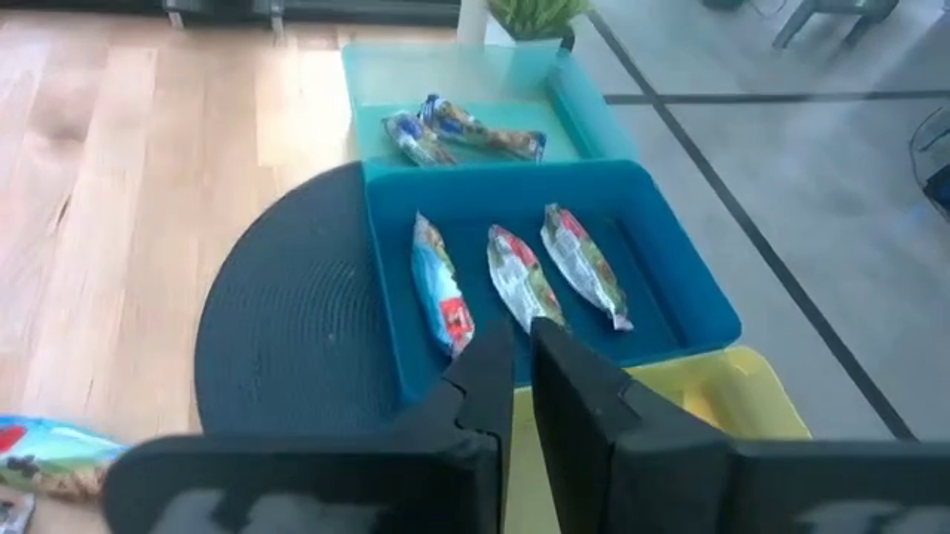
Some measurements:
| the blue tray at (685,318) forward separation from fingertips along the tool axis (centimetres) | 27.4 |
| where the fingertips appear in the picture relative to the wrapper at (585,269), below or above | below |
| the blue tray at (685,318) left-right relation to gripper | right |
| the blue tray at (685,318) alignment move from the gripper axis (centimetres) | right 17.1, down 13.3 |
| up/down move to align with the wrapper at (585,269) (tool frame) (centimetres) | down 9.6 |
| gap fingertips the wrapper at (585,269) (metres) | 0.324 |
